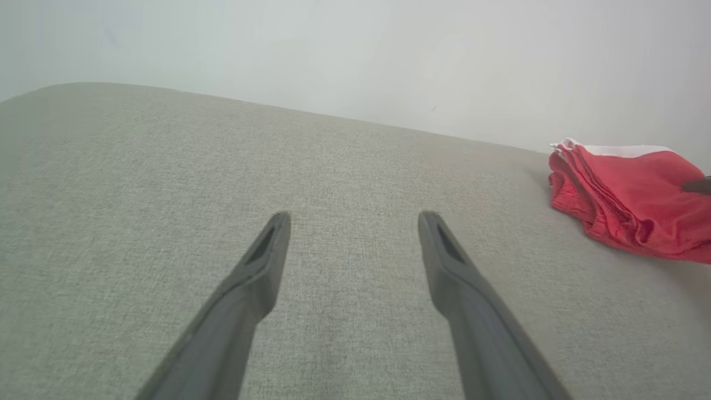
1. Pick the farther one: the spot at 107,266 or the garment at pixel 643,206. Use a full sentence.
Depth comparison of the spot at 107,266 and the garment at pixel 643,206: the farther is the garment at pixel 643,206.
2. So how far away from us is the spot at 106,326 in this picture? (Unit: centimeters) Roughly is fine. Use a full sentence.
The spot at 106,326 is at a depth of 16 centimeters.
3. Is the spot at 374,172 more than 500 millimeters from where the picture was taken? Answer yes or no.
No
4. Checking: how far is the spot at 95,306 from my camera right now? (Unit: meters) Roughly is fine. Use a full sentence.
The z-distance from the camera to the spot at 95,306 is 0.16 meters.
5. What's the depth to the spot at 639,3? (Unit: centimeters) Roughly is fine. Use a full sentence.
Measured from the camera, the spot at 639,3 is 58 centimeters away.
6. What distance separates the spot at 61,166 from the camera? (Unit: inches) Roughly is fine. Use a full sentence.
The spot at 61,166 appears at a camera distance of 10 inches.
